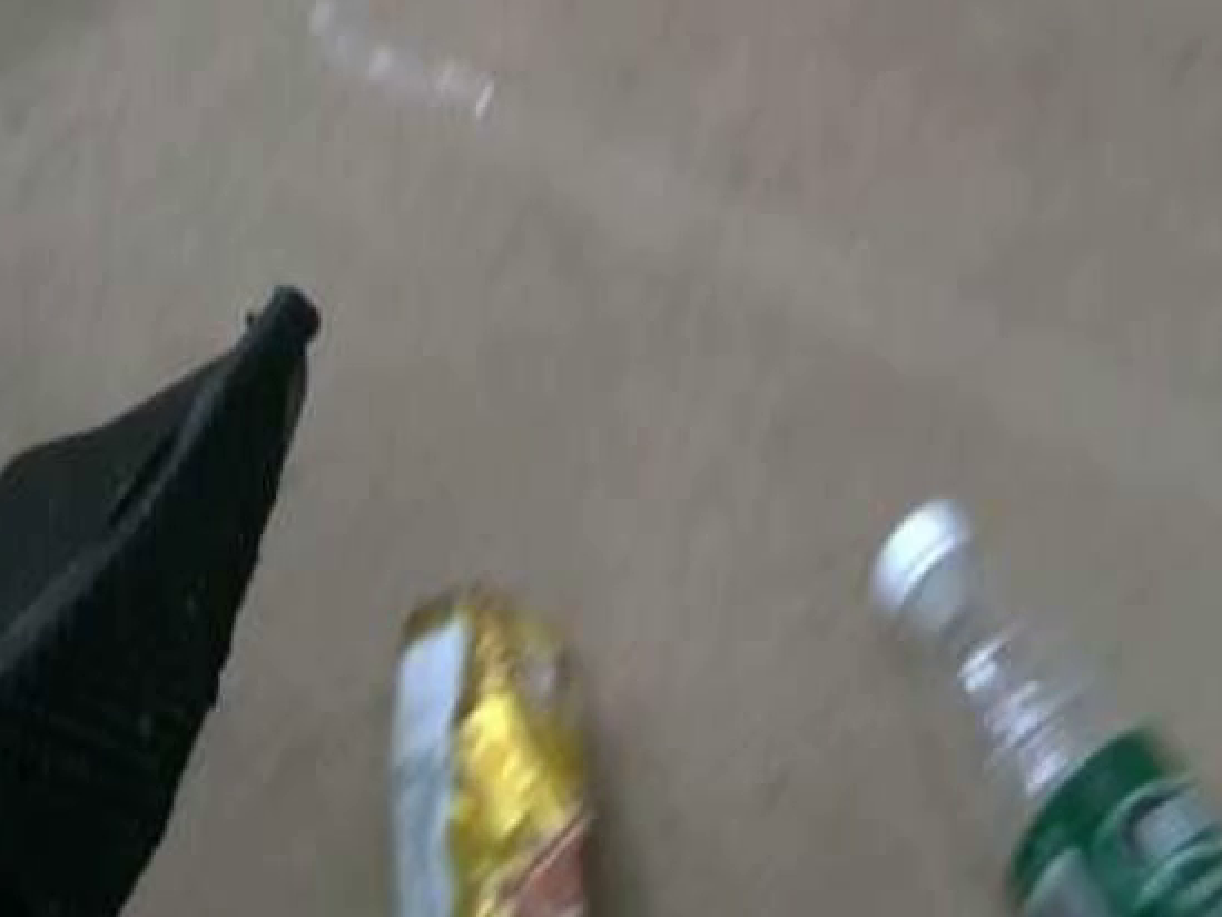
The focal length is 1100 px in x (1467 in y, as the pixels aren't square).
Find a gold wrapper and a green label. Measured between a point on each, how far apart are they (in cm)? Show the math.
Gold wrapper: pixel (508, 811), depth ≈ 30.6 cm
Green label: pixel (1138, 893), depth ≈ 28.4 cm
Gap across the image ≈ 16.7 cm
Depth gap = 30.6 − 28.4 = 2.2 cm
Distance = √(gap across the image² + depth gap²) = √(16.7² + 2.2²) = 16.8 cm
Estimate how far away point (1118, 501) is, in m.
0.40
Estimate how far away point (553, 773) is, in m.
0.31
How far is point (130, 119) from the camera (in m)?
0.54
